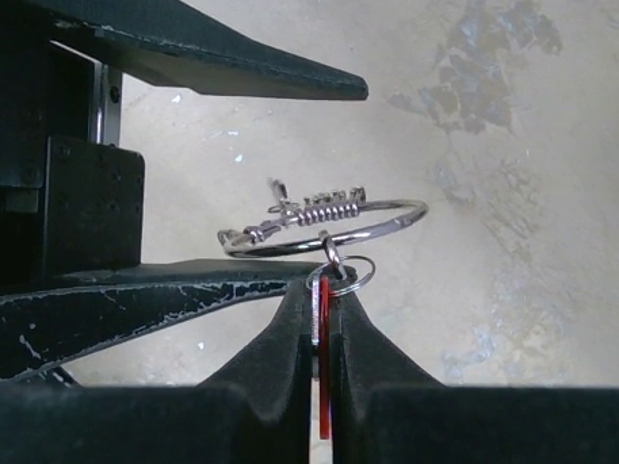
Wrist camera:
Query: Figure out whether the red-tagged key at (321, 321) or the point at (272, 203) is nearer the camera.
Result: The red-tagged key at (321, 321)
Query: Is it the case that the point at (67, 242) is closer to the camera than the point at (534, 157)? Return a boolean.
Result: True
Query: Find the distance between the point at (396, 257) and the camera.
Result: 47.8 cm
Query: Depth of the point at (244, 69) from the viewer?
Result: 14.8 cm
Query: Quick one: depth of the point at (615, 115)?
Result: 49.2 cm
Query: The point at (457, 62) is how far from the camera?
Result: 47.5 cm
